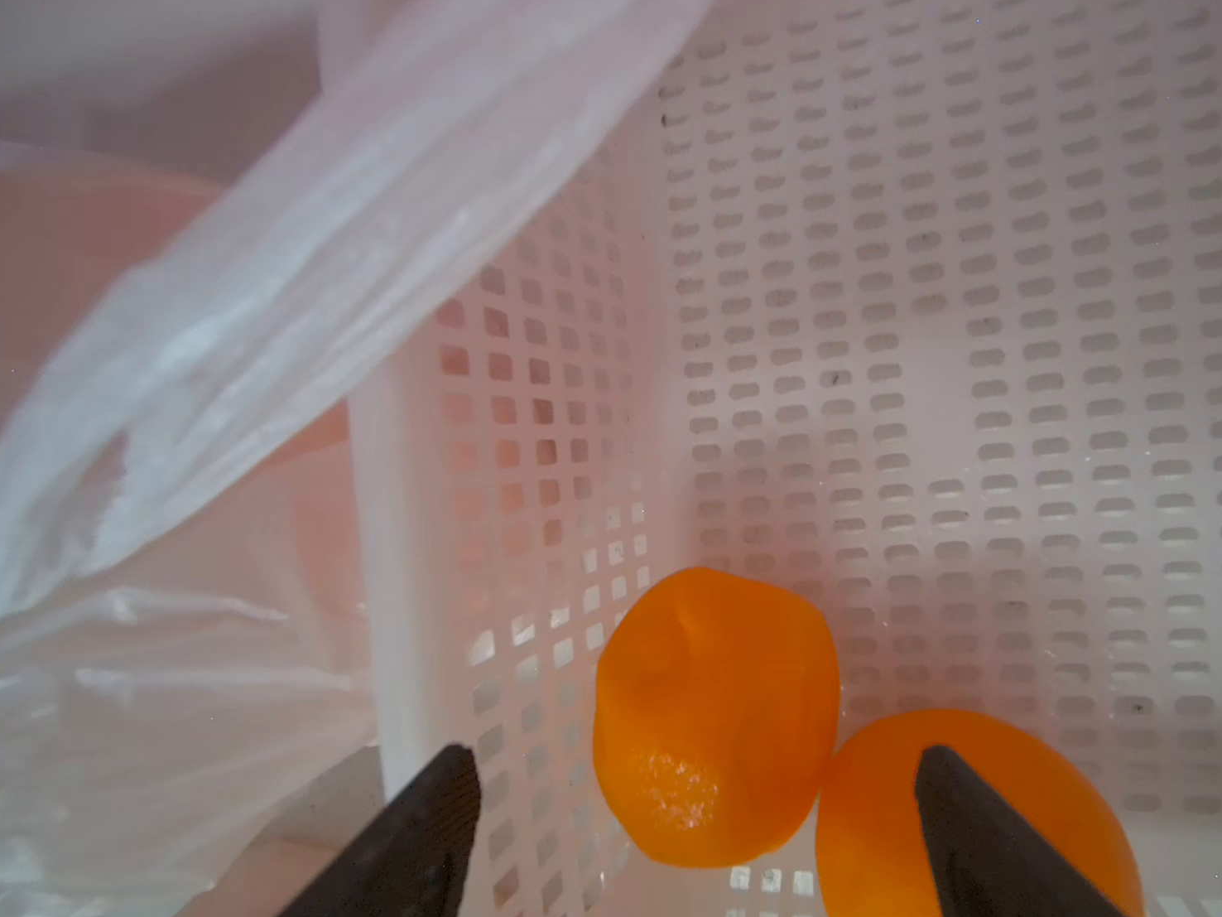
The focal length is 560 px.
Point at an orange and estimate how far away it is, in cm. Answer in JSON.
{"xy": [717, 701], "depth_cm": 13.6}
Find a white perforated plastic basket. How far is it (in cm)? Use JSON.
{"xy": [998, 321], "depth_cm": 18.2}
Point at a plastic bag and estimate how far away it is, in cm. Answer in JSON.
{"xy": [430, 152], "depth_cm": 7.4}
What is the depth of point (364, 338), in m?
0.082
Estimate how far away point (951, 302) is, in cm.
18.5
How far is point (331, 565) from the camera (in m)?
0.120
